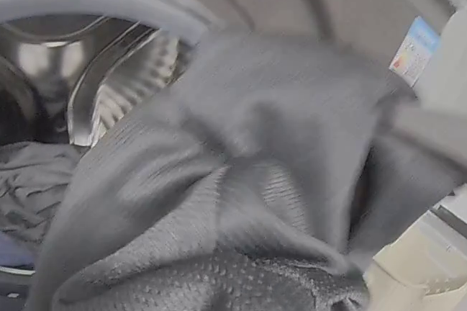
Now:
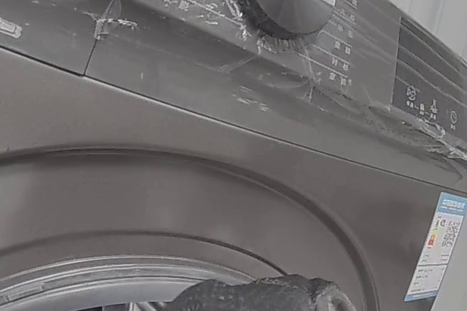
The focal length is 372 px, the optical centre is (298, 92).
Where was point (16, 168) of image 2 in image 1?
out of view
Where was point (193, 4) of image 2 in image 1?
out of view
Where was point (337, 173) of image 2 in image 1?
out of view
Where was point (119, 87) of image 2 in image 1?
out of view
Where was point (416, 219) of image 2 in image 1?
[389, 25]
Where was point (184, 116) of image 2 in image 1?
out of view
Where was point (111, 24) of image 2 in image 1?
out of view
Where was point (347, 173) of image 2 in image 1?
out of view
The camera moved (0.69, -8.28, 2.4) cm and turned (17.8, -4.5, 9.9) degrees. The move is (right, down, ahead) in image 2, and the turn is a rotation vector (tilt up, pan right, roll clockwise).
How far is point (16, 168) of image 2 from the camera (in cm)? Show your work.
Same point in image 1: out of view, so can't triangulate
Depth by eye ≈ 15.1 cm
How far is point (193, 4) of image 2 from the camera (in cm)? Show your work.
Same point in image 1: out of view, so can't triangulate
Depth by eye ≈ 17.9 cm
